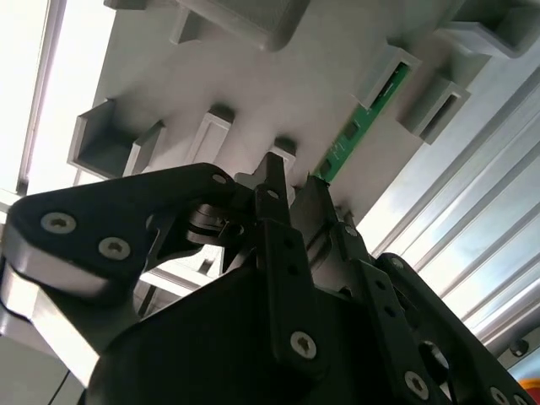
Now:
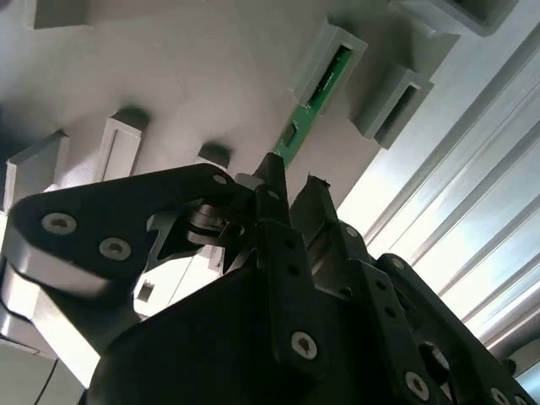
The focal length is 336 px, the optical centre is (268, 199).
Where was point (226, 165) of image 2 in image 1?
[293, 155]
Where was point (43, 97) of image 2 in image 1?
[151, 94]
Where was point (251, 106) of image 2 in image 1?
[319, 107]
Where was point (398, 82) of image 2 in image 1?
[442, 91]
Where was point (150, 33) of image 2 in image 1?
[245, 47]
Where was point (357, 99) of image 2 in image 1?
[405, 104]
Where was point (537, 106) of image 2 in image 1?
out of view
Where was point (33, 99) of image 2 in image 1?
[143, 96]
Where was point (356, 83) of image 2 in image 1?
[405, 92]
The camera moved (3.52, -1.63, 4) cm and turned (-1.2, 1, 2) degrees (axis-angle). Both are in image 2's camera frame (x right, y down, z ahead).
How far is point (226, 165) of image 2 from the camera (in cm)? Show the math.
Match in image 1: (293, 155)
Lens distortion: small
With the camera's turn undone = (293, 155) rotated by (1.2, -1, -2) degrees = (286, 147)
Parallax in x = 286 - 226 = 60 px
Pixels from centre = 286 - 268 = 18 px
Depth = (focal length * move right - pixels from centre * move ahead) / parallax = (336 * 3.52 - 18 * 4) / 60 = (1182.72 - 72) / 60 = 1110.72 / 60 = 18.5 cm
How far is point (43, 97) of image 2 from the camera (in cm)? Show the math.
Match in image 1: (151, 94)
Lens distortion: small
With the camera's turn undone = (151, 94) rotated by (1.2, -1, -2) degrees = (140, 90)
Parallax in x = 140 - 43 = 97 px
Pixels from centre = 140 - 268 = -128 px
Depth = (focal length * move right - pixels from centre * move ahead) / parallax = (336 * 3.52 - (-128) * 4) / 97 = (1182.72 - (-512)) / 97 = 1694.72 / 97 = 17.5 cm
